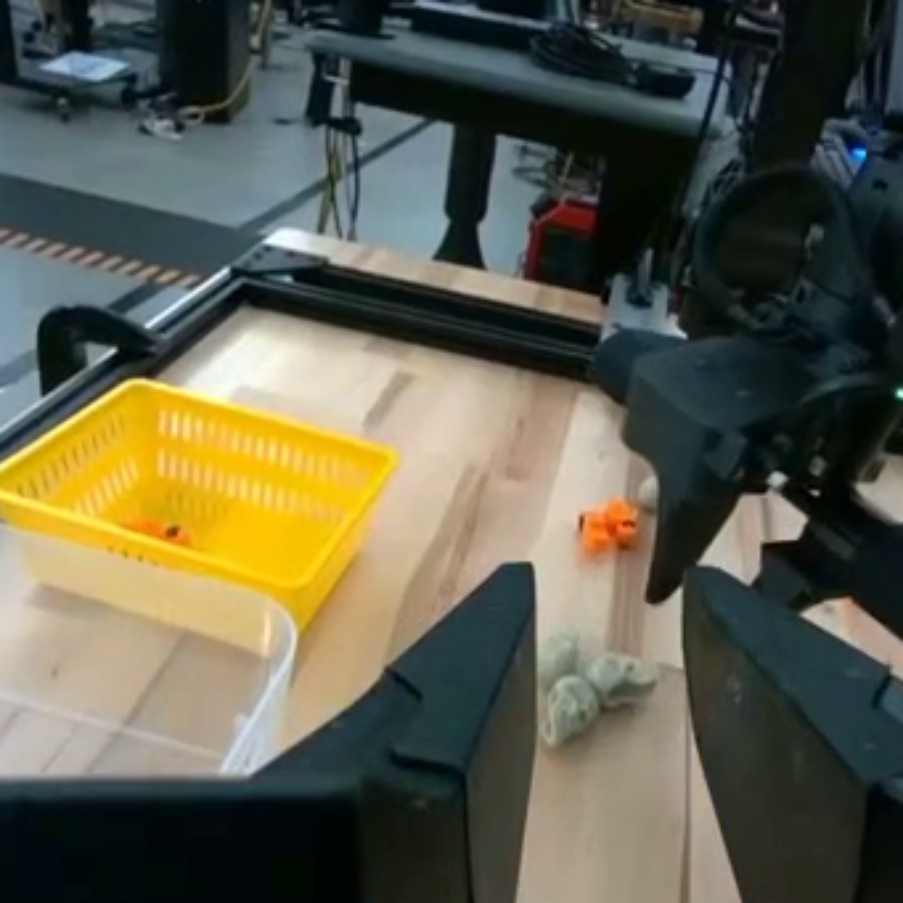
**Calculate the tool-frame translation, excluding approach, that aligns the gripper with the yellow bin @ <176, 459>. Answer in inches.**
8.0 inches left / 4.1 inches down

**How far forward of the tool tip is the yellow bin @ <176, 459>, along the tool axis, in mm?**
332 millimetres

